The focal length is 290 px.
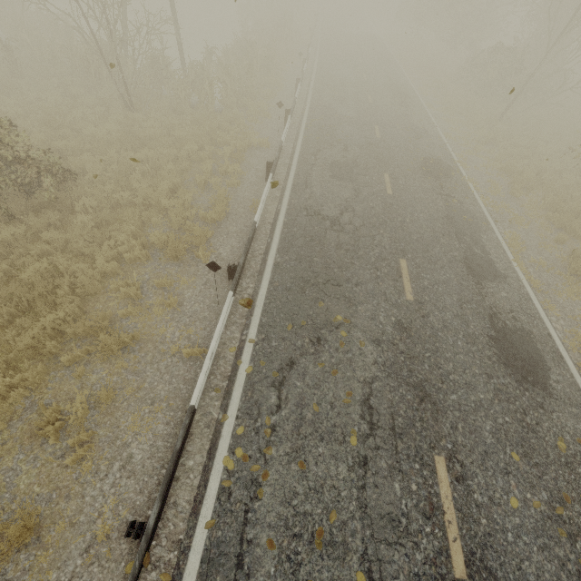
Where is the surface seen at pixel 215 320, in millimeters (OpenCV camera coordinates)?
(-1696, 689, 6578)

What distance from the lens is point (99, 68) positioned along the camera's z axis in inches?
547

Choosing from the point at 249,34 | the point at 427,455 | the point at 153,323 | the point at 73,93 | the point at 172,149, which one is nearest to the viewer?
the point at 427,455

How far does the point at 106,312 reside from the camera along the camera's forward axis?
625cm

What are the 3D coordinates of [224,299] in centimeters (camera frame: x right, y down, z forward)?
(-159, 21, 700)

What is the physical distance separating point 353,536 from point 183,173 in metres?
11.3

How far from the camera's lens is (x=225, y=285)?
287 inches

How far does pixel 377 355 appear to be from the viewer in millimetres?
6125

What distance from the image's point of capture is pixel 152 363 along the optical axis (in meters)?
5.78

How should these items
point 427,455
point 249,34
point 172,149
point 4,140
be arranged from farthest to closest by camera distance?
point 249,34 → point 172,149 → point 4,140 → point 427,455

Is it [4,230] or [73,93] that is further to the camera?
[73,93]

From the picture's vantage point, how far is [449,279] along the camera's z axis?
7.92 meters

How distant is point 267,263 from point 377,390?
4.09 meters

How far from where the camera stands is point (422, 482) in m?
4.68

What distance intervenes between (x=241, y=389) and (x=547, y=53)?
73.5ft

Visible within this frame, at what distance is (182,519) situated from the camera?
14.0 ft

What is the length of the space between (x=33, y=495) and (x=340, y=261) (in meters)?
7.27

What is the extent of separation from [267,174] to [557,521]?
1101cm

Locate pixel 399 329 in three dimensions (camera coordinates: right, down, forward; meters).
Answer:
(2.49, 0.88, 6.62)

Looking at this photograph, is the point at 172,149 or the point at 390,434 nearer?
the point at 390,434

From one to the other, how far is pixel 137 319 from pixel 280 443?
404 centimetres

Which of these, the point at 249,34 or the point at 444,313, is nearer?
the point at 444,313

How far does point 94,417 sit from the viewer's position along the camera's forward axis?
5031 millimetres
